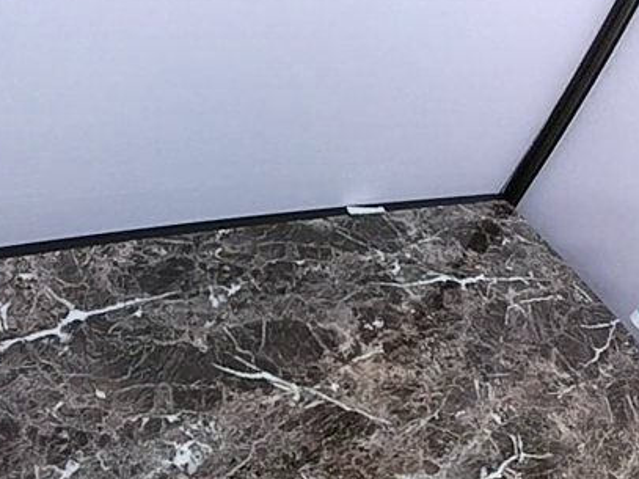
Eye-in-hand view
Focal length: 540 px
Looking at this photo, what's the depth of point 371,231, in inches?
27.7 in.
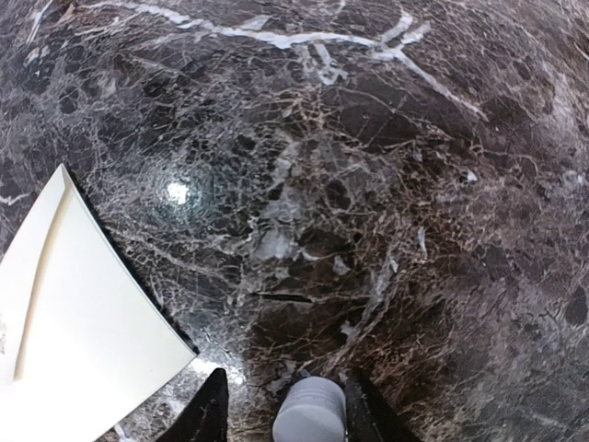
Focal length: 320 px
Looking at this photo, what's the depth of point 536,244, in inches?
3.8 in.
